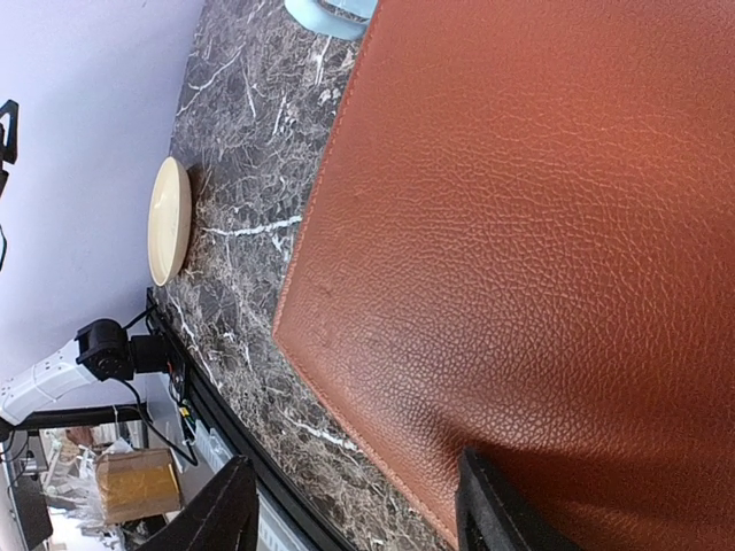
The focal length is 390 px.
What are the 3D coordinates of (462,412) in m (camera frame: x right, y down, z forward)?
(0.027, 0.035, 0.096)

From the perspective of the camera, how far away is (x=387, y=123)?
12.0 centimetres

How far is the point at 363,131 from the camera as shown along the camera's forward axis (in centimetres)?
12.9

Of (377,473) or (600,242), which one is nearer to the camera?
(600,242)

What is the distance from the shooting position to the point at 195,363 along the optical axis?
506 millimetres

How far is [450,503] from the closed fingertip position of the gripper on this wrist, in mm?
29

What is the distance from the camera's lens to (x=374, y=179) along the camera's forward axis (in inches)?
4.89

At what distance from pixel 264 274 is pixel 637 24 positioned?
0.334 meters

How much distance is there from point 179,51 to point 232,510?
2.702ft

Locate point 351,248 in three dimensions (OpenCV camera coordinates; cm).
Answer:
(-0.2, -0.9, 13.2)

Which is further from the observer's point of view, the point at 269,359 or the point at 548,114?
the point at 269,359

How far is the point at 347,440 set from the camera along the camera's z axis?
26.6cm

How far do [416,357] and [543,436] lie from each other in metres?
0.043

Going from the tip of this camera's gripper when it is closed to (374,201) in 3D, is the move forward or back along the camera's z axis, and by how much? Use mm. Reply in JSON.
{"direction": "forward", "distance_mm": 30}

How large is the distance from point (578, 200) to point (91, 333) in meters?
0.624

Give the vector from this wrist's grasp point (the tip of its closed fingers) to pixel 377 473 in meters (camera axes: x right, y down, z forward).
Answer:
(0.013, 0.081, 0.149)

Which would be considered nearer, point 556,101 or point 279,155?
point 556,101

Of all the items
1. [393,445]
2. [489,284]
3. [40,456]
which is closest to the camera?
[489,284]

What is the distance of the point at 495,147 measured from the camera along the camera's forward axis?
0.091 metres

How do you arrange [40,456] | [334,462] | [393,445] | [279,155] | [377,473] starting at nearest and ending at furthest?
[393,445] < [377,473] < [334,462] < [279,155] < [40,456]

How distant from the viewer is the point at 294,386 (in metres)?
0.316

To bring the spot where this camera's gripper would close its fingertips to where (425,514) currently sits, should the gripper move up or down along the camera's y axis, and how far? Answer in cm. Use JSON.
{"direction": "down", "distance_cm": 2.1}

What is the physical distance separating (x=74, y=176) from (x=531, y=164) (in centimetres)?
77.7

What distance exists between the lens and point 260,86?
14.84 inches

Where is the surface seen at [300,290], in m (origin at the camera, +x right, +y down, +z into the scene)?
(-0.023, 0.006, 0.157)

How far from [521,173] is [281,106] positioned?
30.7 centimetres

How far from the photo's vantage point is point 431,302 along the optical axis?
106 mm
